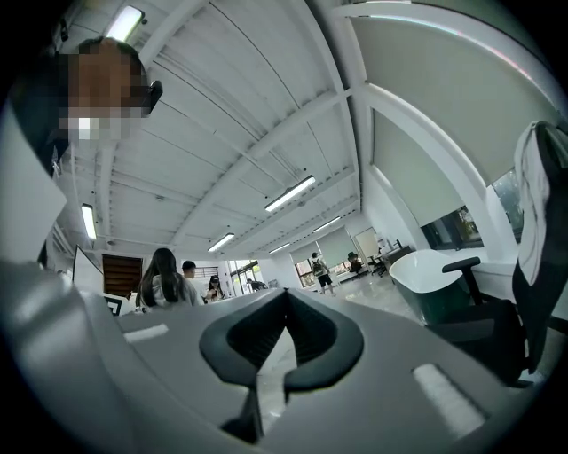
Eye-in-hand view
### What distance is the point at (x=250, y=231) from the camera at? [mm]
roughly 3757 mm

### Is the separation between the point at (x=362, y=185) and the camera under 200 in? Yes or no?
yes

